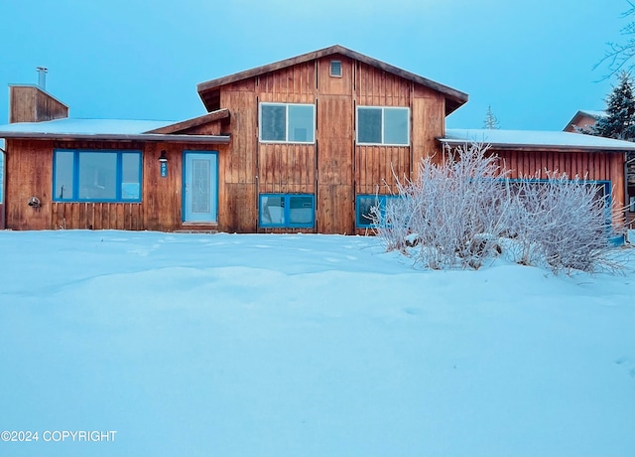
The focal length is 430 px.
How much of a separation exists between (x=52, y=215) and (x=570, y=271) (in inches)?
434

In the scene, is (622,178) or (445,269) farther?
(622,178)

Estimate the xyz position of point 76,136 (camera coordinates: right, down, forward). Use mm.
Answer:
(-5645, -2153, 10148)

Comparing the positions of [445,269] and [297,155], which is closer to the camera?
[445,269]

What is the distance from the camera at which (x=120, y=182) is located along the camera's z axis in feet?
35.4

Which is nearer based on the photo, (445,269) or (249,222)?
(445,269)

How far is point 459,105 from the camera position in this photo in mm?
12281

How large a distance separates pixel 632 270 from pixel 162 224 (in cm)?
953

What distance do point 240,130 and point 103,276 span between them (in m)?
7.65

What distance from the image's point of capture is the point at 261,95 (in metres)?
11.1

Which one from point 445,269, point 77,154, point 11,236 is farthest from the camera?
point 77,154

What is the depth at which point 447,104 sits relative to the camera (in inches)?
490

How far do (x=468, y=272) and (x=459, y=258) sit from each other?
0.61 m

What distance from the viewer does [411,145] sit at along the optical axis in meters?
11.5

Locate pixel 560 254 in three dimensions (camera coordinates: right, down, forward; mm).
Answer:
(2784, 302, 4965)

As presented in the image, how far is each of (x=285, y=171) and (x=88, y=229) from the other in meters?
4.95

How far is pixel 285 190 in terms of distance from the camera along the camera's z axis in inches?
437

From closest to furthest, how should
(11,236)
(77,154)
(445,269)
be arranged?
(445,269) < (11,236) < (77,154)

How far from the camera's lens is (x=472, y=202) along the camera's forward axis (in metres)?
5.02

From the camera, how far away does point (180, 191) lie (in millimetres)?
10883

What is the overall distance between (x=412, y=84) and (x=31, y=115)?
10.8 m

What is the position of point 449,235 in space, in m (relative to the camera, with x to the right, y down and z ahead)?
(1.50, 0.08, 4.88)

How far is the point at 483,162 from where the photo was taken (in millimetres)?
5328
